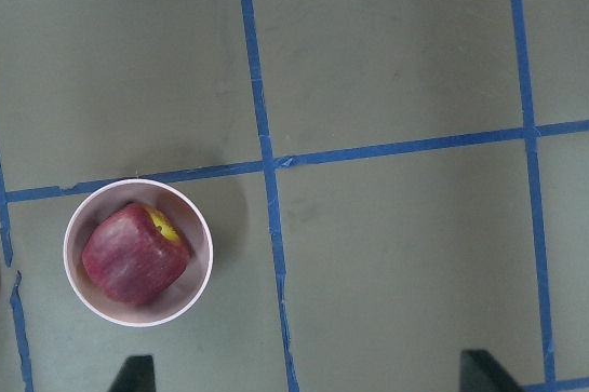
Give the along-axis distance from the fingertip plane to the apple. Give it in centimetres. Roughly is fine.
23 centimetres
Give the along-axis distance from the fingertip plane to the bowl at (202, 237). Give it in centimetres. Roughly is fine.
27 centimetres
Relative to the TCP, is the apple off to the right? Answer yes or no.
No
